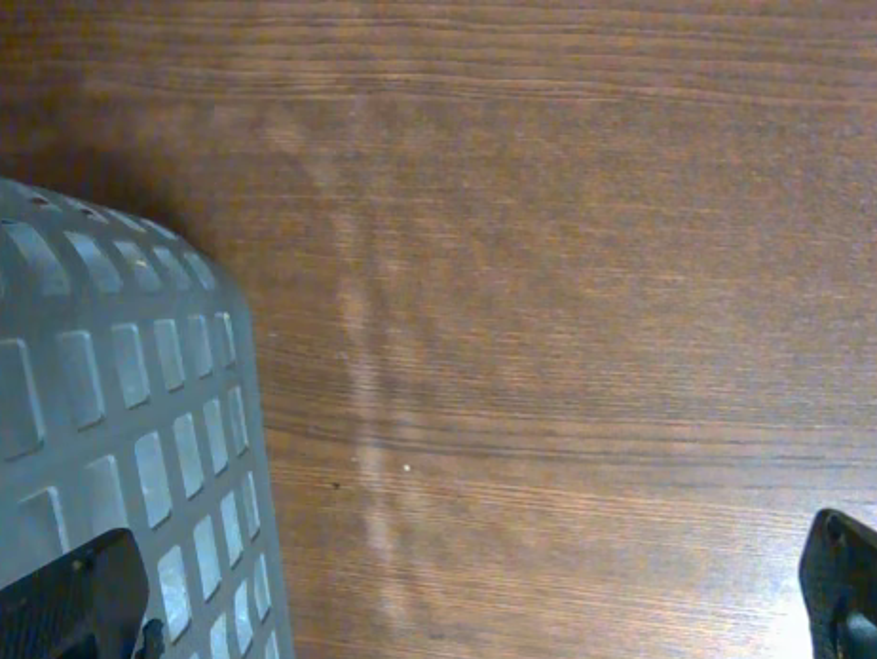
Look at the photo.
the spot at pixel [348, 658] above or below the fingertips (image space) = Below.
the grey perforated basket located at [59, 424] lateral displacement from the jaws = 0.096 meters to the left.
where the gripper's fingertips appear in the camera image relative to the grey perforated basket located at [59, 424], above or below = Below.
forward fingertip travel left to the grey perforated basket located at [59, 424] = 0.053 meters.
